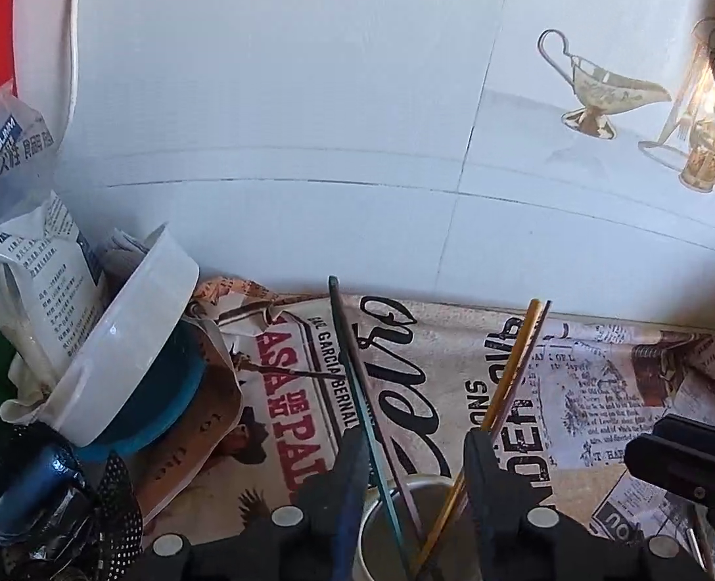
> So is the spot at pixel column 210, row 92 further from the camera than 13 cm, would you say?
yes
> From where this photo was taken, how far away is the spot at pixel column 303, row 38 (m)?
0.252 m
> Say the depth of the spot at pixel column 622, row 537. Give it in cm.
25.5 cm
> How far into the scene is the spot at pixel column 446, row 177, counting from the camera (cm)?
32.2 cm
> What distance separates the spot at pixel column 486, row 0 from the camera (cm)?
22.2 cm
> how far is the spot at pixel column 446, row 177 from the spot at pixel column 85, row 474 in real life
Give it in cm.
37.9 cm
